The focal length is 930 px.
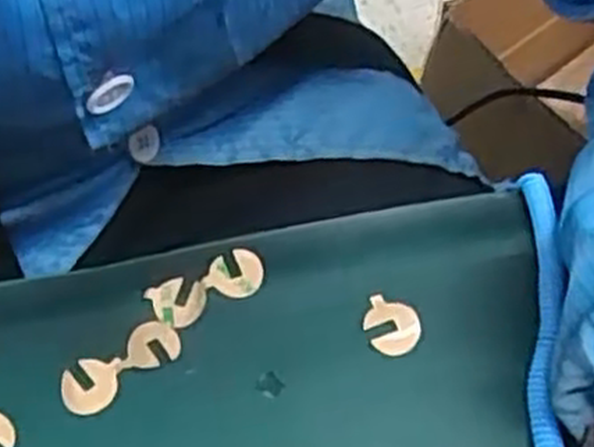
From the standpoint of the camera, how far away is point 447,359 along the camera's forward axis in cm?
30.1

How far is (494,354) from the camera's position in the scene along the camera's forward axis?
0.994 feet

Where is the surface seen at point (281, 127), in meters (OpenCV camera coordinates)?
(-0.008, -0.052, 0.496)

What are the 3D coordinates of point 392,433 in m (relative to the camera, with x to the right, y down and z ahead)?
(0.029, 0.063, 0.291)

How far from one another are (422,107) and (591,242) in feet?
0.938

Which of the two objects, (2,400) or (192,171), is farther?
(192,171)

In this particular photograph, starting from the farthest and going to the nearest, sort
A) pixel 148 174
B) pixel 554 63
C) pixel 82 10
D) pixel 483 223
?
pixel 554 63 → pixel 148 174 → pixel 483 223 → pixel 82 10

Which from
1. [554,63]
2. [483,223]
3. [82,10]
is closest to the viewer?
[82,10]

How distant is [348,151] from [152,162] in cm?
10.5

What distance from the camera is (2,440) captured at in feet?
0.921

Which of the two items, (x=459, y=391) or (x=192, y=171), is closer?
(x=459, y=391)

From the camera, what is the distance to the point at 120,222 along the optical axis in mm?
486

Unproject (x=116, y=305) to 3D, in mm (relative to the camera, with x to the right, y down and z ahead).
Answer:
(-60, 27, 306)

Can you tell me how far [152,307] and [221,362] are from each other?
1.17 inches

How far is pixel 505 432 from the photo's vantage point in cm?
29.1

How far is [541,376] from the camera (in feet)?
0.957

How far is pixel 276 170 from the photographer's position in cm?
48.7

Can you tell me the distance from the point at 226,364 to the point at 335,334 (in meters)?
0.037

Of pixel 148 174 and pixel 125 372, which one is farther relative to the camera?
pixel 148 174

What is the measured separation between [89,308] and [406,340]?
0.103 metres

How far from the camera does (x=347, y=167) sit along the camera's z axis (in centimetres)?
48.7

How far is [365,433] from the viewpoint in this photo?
0.953ft
